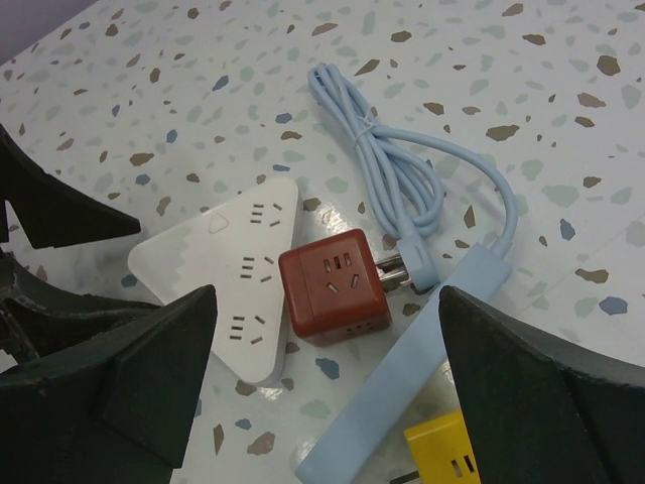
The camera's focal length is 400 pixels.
narrower than 3 cm, the red cube plug?
Answer:
No.
I want to know how far the white triangular power strip located at (229,247) is from the red cube plug located at (335,294). Use cm.
Answer:
Around 9.5 cm.
